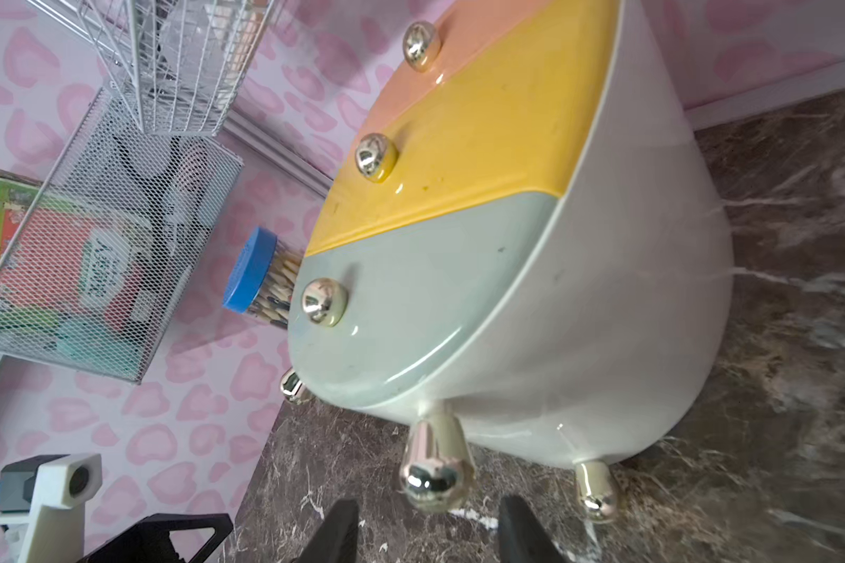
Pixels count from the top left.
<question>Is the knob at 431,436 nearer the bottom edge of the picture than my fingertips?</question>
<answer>no</answer>
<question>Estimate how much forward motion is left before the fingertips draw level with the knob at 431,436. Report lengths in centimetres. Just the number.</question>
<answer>1.7</answer>
